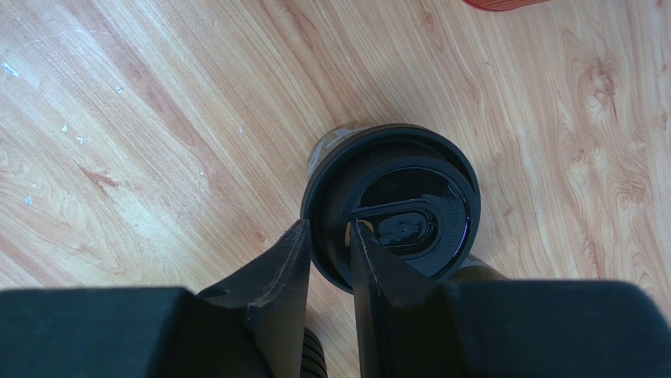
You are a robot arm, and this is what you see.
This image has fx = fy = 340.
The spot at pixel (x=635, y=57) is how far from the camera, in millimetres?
Somewhere near 266 mm.
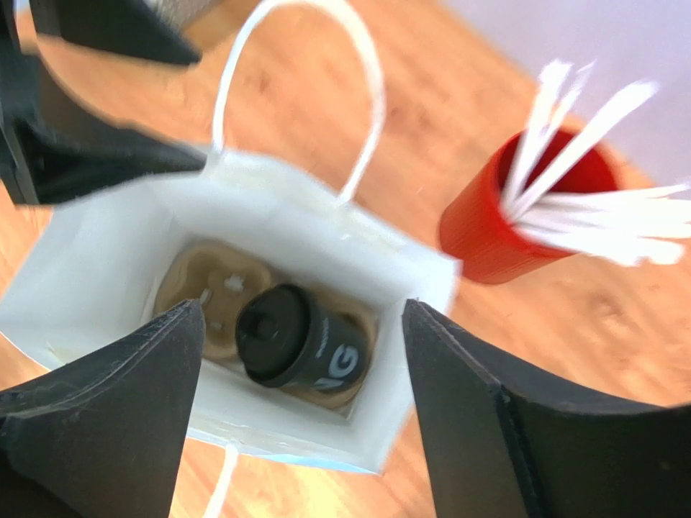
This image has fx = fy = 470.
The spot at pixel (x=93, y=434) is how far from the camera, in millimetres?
Somewhere near 70 mm.
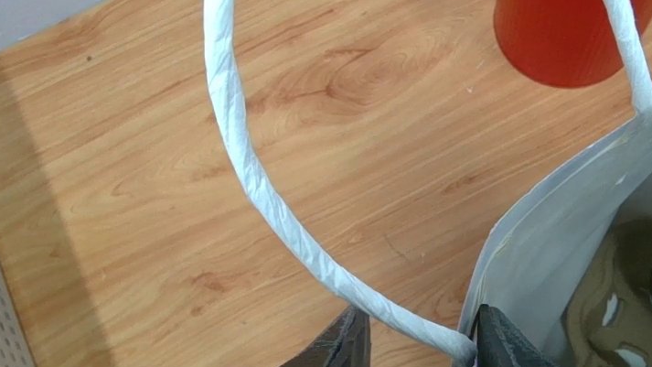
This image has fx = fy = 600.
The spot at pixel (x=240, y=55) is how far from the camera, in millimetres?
Somewhere near 466 mm.
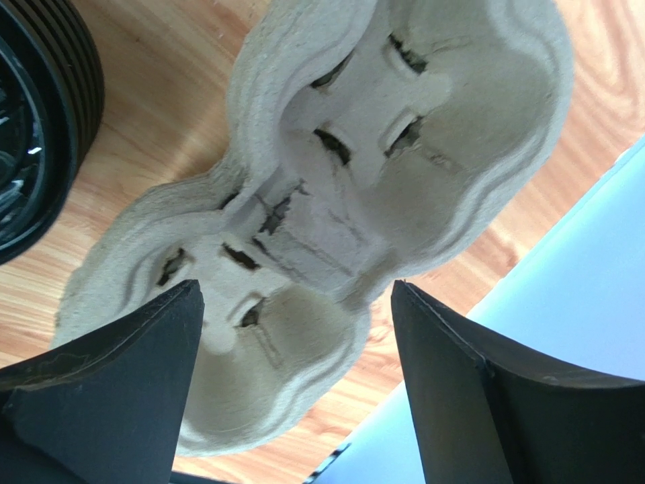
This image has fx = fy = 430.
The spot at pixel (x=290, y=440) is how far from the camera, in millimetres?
Somewhere near 319 mm.
